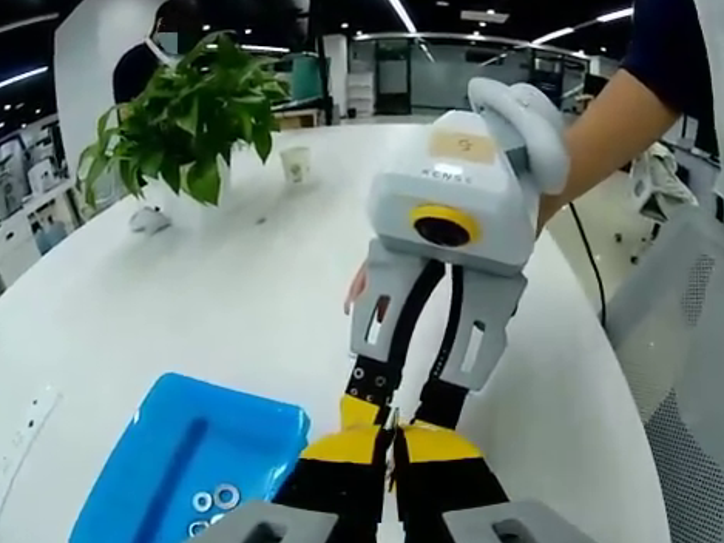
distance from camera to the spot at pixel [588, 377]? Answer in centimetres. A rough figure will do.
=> 23
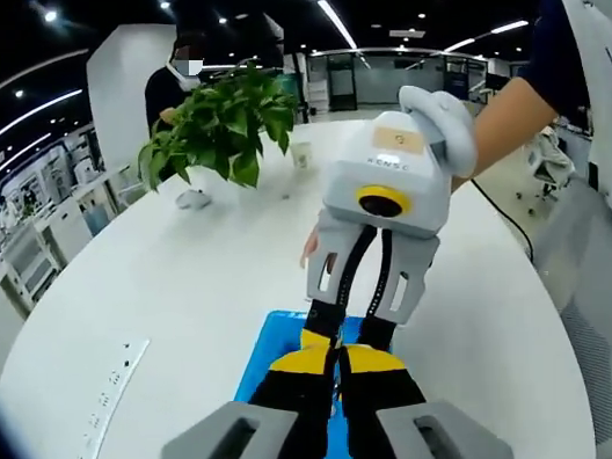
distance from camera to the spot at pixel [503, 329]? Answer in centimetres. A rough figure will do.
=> 20
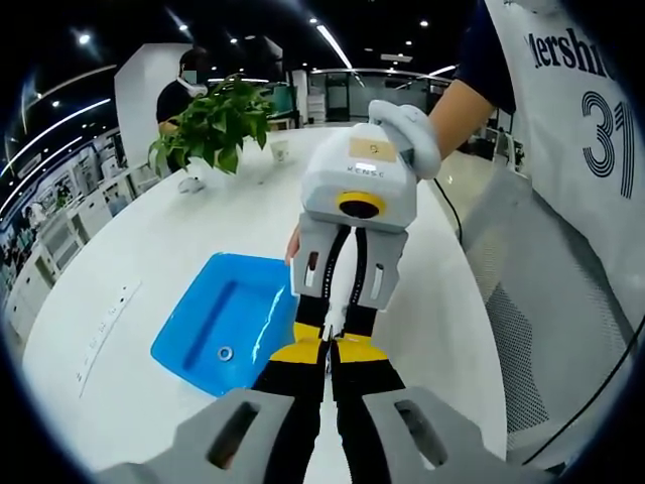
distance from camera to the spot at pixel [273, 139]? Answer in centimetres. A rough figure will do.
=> 124
